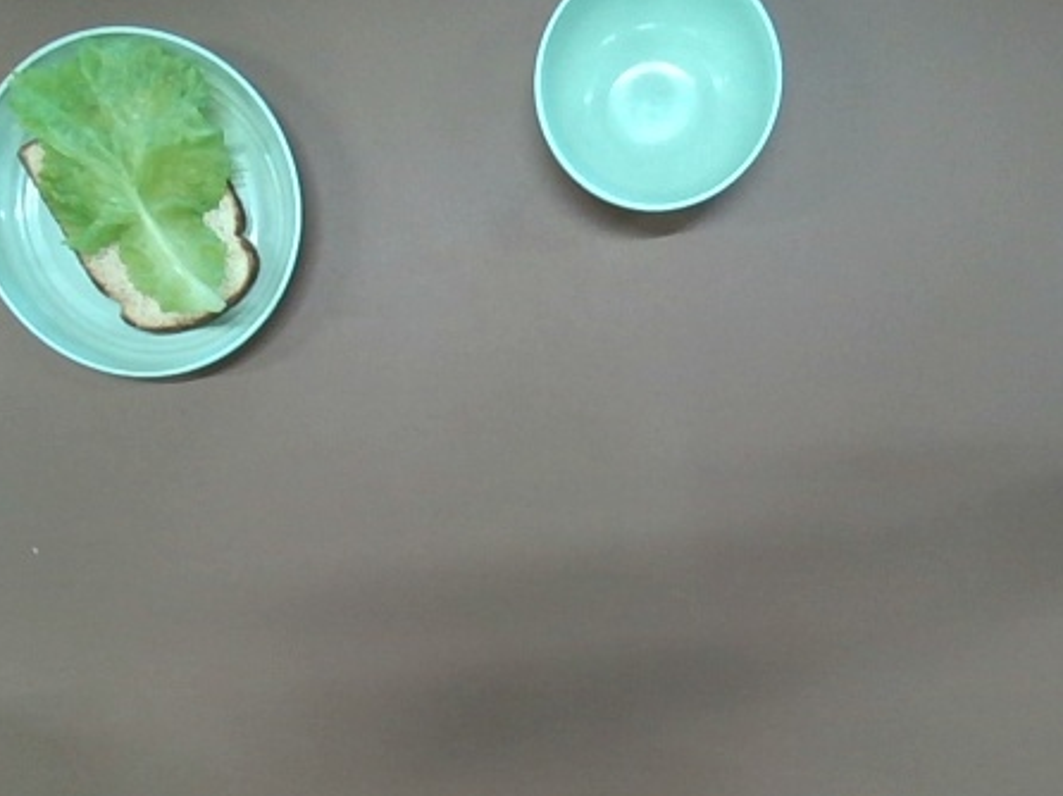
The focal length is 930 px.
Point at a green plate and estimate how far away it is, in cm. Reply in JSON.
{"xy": [34, 270], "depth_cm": 56.2}
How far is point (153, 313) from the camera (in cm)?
56.0
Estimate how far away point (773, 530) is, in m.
0.601
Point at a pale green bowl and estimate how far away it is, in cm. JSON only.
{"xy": [659, 67], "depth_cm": 53.8}
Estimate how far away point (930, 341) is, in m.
0.577
